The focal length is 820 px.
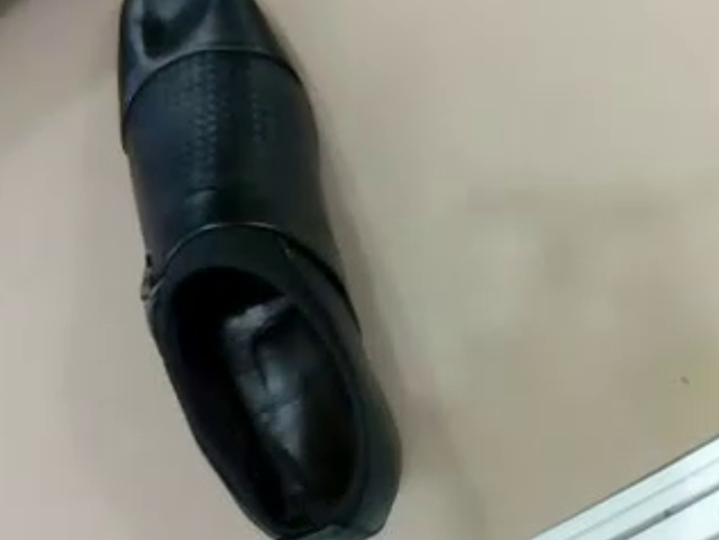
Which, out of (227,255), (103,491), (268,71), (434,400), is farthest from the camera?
(103,491)

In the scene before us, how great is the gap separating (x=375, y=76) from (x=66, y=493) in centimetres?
25.8

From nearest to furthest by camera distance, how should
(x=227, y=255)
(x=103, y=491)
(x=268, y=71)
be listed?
(x=227, y=255), (x=268, y=71), (x=103, y=491)

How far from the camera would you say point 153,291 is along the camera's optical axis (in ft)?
0.967

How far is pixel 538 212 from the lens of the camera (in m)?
0.360

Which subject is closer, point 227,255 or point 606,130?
point 227,255

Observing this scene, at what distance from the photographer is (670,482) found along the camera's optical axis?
48.1 cm

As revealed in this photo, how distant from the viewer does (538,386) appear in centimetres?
36.1

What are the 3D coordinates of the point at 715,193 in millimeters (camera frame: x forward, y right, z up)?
(347, 159, 37)

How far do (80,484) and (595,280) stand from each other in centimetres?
27.2

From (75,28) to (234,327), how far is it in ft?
0.620

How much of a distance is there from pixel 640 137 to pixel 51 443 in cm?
32.4

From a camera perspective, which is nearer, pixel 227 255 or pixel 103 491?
pixel 227 255

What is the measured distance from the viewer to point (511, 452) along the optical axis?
1.189 ft

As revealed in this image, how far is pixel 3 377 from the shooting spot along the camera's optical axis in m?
0.403

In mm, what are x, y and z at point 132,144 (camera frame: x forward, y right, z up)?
(343, -97, 55)

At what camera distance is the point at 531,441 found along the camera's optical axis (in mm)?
361

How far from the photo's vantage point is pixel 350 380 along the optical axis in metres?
0.288

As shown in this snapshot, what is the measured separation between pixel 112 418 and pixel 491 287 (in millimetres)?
195

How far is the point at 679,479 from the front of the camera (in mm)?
480

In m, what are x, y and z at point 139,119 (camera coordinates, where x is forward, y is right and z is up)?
(0.340, -0.093, 0.065)

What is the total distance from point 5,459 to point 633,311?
0.325 meters
